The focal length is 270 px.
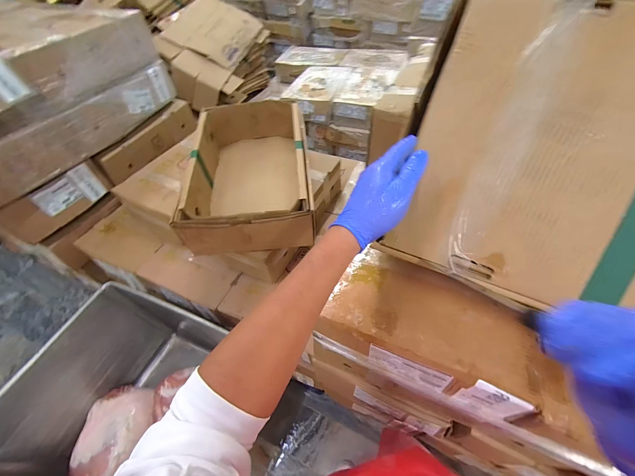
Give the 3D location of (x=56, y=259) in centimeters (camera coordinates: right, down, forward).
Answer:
(-117.5, 9.7, 122.7)

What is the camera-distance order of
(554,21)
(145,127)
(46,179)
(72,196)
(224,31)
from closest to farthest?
1. (554,21)
2. (46,179)
3. (72,196)
4. (145,127)
5. (224,31)

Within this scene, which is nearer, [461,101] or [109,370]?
[461,101]

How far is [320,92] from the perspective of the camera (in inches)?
75.47

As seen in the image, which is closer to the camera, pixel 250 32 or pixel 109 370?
pixel 109 370

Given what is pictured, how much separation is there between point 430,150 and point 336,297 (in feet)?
0.998

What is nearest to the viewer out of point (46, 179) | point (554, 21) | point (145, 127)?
point (554, 21)

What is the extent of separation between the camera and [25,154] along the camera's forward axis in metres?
0.932

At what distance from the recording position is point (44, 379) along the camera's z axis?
0.938 m

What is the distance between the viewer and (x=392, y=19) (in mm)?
2204

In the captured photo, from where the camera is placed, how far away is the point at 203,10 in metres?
1.878

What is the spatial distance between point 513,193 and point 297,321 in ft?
1.086

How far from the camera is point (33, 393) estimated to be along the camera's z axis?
3.008 ft

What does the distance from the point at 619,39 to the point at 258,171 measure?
0.905 metres

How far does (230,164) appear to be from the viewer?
1005mm

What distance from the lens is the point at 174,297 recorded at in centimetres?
107.8

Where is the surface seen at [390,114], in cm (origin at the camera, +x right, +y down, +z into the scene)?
(16.0, -27.3, 60.1)

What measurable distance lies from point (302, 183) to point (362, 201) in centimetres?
54.1

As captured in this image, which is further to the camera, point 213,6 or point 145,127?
point 213,6

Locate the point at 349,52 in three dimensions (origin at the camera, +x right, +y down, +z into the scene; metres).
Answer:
(0.269, -1.559, 2.289)

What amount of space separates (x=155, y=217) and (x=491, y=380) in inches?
46.67

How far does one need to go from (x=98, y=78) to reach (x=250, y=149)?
65.8 centimetres

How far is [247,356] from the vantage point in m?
0.259
